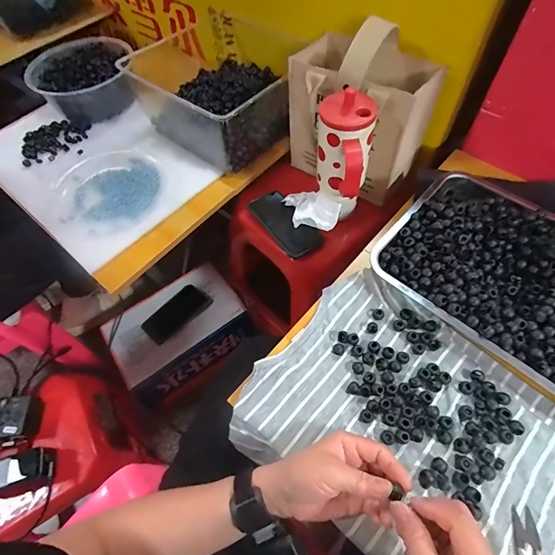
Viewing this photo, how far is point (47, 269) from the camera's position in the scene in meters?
0.70

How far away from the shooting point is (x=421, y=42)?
5.332ft

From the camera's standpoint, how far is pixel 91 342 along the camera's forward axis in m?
1.05

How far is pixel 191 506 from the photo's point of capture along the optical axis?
0.36 meters

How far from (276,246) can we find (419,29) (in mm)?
1545

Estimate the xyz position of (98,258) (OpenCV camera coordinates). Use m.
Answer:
(-0.319, -0.034, 0.612)

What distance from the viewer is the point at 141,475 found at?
0.46 m

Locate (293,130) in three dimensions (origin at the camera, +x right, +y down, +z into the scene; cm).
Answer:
(3.1, -29.2, 68.2)

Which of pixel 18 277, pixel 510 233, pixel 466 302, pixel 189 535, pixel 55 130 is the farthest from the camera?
pixel 55 130

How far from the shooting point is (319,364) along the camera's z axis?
0.45m

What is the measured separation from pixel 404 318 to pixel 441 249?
0.339 feet

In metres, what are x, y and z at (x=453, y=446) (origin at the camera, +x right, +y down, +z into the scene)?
(0.198, 0.190, 0.388)

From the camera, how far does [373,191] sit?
0.66 m

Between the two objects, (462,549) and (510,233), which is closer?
(462,549)

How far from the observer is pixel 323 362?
0.45 metres

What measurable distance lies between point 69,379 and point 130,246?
0.33 metres

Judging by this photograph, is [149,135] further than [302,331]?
Yes

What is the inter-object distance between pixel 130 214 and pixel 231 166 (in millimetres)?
214

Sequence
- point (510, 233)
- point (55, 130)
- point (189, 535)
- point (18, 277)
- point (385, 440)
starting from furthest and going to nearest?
point (55, 130) → point (18, 277) → point (510, 233) → point (385, 440) → point (189, 535)

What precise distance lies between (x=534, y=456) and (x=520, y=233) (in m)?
0.28

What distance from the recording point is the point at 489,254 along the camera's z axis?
1.551 feet

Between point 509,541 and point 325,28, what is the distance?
67.07 inches

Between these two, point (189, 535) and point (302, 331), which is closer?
point (189, 535)
